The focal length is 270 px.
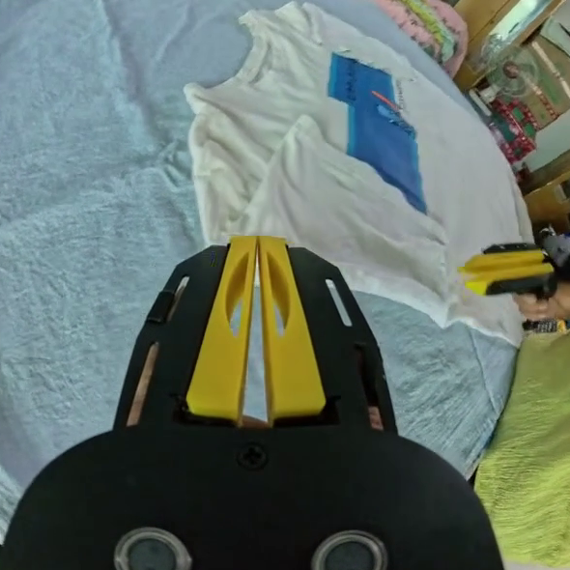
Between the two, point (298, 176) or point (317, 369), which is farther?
point (298, 176)

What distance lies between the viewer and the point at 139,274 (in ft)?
0.799

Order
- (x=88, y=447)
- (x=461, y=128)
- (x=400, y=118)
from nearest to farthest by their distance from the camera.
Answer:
(x=88, y=447), (x=400, y=118), (x=461, y=128)

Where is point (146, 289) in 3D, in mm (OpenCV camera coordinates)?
(-134, 7, 244)

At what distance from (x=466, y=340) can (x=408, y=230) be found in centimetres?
21.9

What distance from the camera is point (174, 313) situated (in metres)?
0.081

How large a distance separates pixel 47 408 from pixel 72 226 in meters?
0.185

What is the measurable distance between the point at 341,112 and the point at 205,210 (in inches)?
12.23

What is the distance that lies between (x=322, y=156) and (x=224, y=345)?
354mm

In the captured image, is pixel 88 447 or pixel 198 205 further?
pixel 198 205

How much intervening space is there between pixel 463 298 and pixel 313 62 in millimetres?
519

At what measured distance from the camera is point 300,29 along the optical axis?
0.440m

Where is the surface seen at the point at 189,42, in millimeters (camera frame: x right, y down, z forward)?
(-154, -408, 325)

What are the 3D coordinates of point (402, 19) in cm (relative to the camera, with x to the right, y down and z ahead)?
(76.8, -150.3, 103.5)

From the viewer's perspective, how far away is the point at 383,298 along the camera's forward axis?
1.149 ft

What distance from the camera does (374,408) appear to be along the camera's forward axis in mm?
70

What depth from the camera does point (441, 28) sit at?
105.9 centimetres

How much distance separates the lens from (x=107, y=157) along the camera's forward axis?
9.67 inches

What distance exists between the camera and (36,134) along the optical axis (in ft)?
0.685

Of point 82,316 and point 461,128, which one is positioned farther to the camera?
point 461,128

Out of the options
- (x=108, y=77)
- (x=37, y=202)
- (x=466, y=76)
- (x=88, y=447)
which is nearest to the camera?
(x=88, y=447)

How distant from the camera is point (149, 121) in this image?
10.71 inches

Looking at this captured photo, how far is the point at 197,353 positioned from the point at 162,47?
49.2cm
